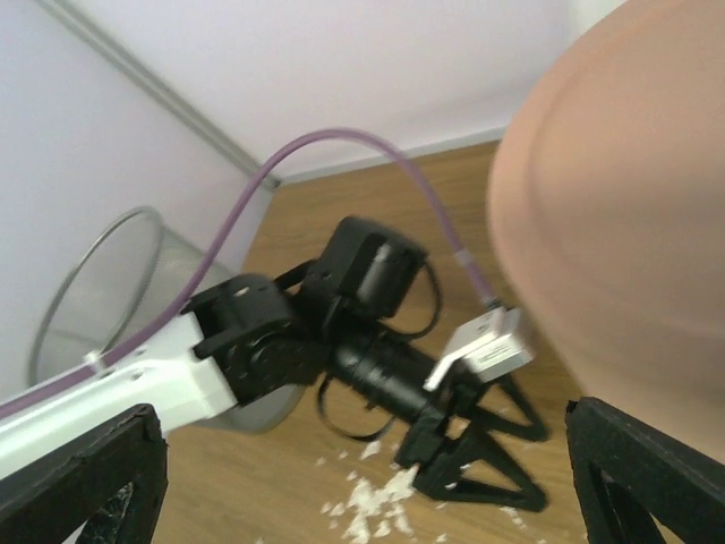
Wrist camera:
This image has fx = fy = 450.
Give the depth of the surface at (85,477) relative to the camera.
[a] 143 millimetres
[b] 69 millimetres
[b]
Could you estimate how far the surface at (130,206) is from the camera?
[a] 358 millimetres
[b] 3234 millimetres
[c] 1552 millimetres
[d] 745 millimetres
[d]
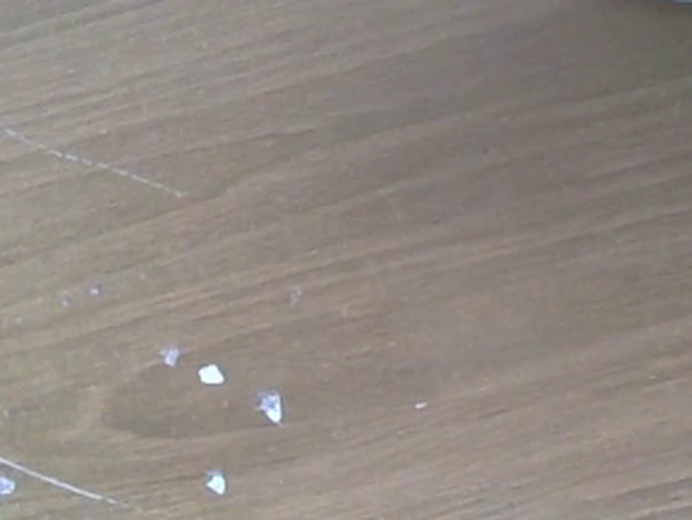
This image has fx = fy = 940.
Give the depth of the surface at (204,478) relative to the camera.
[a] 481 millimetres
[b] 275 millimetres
[b]
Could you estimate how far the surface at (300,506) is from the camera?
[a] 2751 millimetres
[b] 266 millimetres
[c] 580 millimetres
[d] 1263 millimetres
[b]
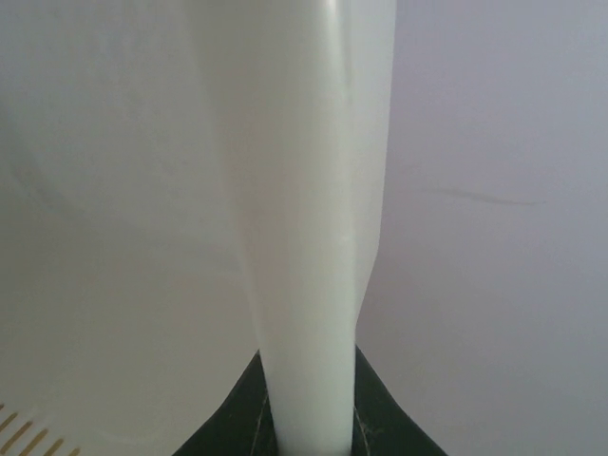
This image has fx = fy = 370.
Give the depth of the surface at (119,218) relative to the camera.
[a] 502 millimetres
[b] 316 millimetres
[b]
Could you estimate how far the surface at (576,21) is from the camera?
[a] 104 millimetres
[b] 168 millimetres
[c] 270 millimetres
[c]
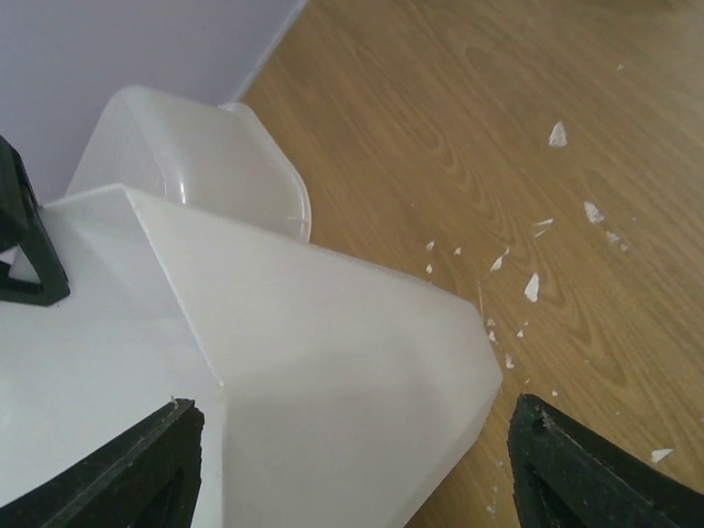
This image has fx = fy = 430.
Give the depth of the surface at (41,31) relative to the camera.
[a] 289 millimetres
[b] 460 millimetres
[b]
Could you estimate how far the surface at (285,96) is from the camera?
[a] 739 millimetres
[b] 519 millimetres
[b]
